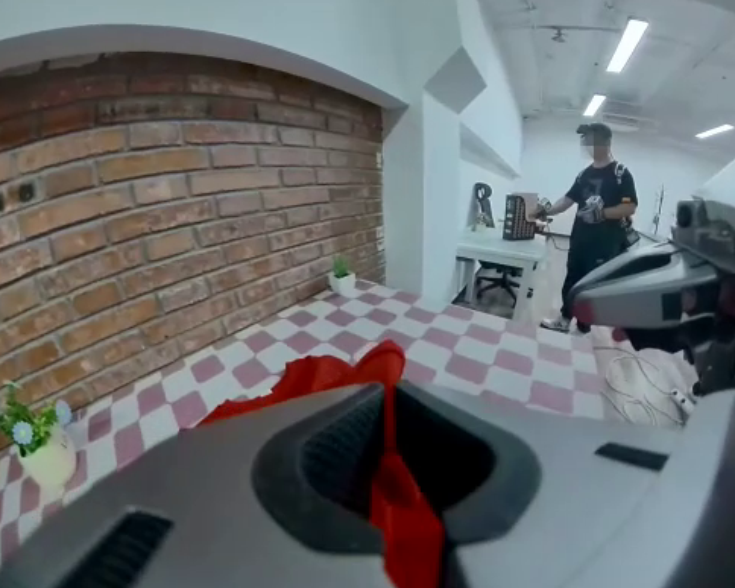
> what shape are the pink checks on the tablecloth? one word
Square
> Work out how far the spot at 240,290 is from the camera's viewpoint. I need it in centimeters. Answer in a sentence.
The estimated depth of the spot at 240,290 from the camera is 57.0 cm.
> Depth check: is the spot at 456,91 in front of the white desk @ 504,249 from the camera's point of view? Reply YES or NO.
YES
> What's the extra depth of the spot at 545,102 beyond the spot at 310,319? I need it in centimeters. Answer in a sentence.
Behind the spot at 310,319, at a greater camera distance, sits the spot at 545,102, by 228.6 cm.
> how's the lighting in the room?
Bright, from overhead lights
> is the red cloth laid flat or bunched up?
The red cloth is bunched up.
